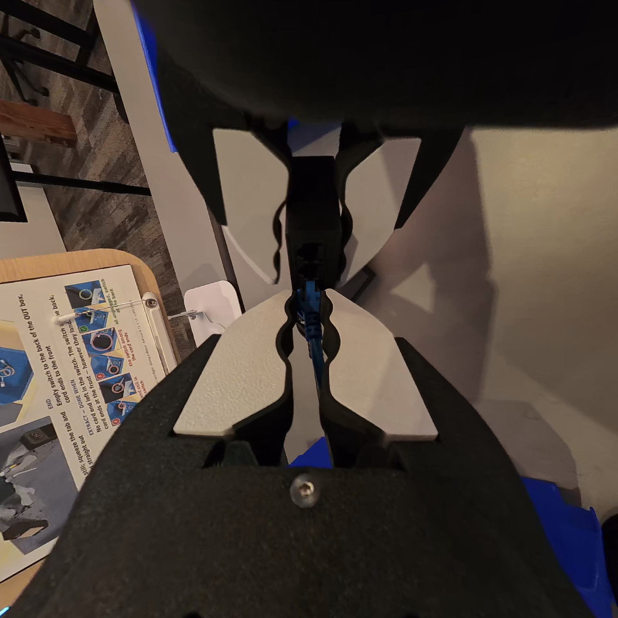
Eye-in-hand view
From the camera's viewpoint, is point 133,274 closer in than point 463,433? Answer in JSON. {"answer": false}
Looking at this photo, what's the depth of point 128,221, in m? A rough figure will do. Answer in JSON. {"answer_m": 2.07}
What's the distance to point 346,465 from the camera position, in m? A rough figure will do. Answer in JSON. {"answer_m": 0.17}
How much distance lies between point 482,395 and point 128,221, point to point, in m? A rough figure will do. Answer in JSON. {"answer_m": 2.54}
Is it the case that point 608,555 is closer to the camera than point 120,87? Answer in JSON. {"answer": true}
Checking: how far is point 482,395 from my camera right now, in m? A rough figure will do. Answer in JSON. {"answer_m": 0.26}
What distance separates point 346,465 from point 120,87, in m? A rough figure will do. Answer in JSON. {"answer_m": 0.72}
